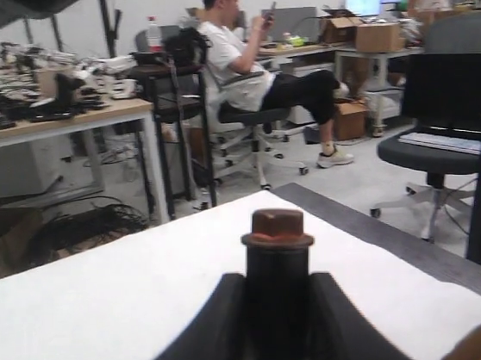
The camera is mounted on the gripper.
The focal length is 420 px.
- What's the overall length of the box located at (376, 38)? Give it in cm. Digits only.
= 34.3
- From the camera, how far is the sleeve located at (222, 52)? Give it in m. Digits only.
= 2.301
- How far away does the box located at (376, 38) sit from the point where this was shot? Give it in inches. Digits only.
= 129.2
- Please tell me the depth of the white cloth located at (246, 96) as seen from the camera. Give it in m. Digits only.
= 2.496
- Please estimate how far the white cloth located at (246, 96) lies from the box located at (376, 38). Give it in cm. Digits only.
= 137.8
